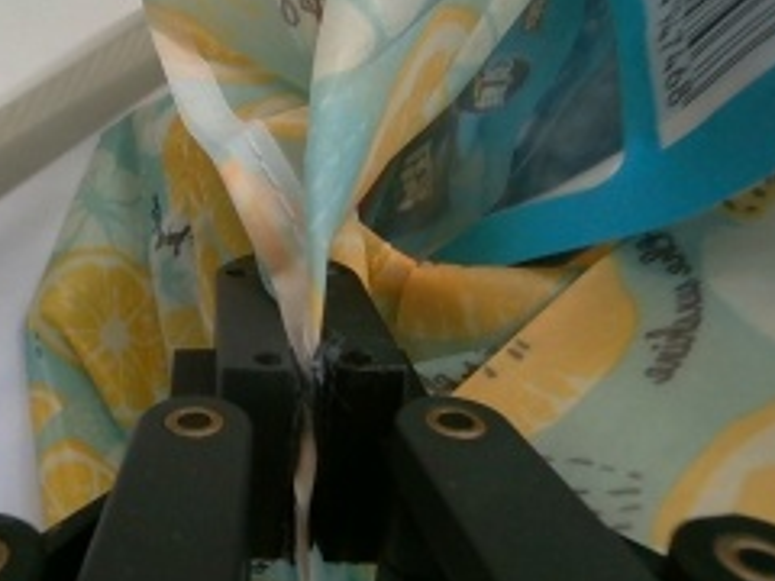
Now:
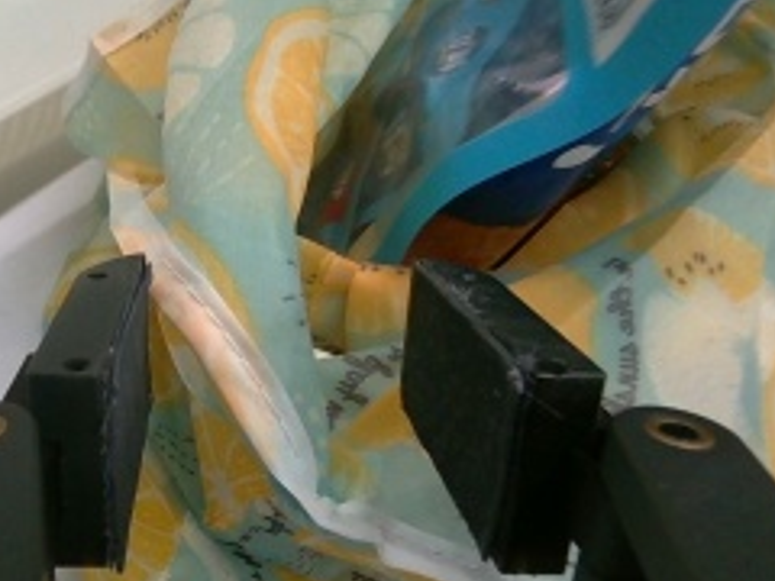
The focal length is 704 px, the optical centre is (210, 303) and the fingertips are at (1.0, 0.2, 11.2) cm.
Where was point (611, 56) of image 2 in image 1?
[681, 141]
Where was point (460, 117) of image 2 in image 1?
[497, 176]
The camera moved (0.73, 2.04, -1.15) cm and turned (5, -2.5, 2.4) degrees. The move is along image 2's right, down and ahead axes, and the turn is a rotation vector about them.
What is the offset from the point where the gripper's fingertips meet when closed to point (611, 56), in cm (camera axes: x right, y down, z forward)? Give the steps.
Match in image 1: (681, 141)
Lens distortion: small
Corrected for the turn = (681, 141) rotated by (-5, 2.5, -2.4) degrees = (712, 180)
Parallax in y = 180 - 56 = 124 px
Pixels from centre = 180 - 303 = -123 px
Depth = (focal length · move down - pixels from centre · move ahead) / parallax = (704 · 2.04 - (-123) · (-1.15)) / 124 = (1436.16 - 141.45) / 124 = 1294.71 / 124 = 10.4 cm
Right of the camera = (x - centre x) · depth / focal length = (611 - 210) · 10.4 / 704 = 5.9 cm
Down from the camera = (y - centre y) · depth / focal length = (56 - 303) · 10.4 / 704 = -3.6 cm
From the fingertips = (right, down, depth) - fingertips = (5.9, -3.6, 10.4) - (1.0, 0.2, 11.2) = (4.9, -3.8, -0.8) cm
Between the fingers? no
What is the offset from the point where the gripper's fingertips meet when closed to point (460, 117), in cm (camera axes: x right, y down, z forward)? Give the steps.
Match in image 1: (497, 176)
Lens distortion: small
Corrected for the turn = (497, 176) rotated by (-5, 2.5, -2.4) degrees = (525, 224)
Parallax in y = 224 - 117 = 107 px
Pixels from centre = 224 - 303 = -79 px
Depth = (focal length · move down - pixels from centre · move ahead) / parallax = (704 · 2.04 - (-79) · (-1.15)) / 107 = (1436.16 - 90.85) / 107 = 1345.31 / 107 = 12.6 cm
Right of the camera = (x - centre x) · depth / focal length = (460 - 210) · 12.6 / 704 = 4.5 cm
Down from the camera = (y - centre y) · depth / focal length = (117 - 303) · 12.6 / 704 = -3.3 cm
From the fingertips = (right, down, depth) - fingertips = (4.5, -3.3, 12.6) - (1.0, 0.2, 11.2) = (3.5, -3.5, 1.4) cm
Between the fingers? no
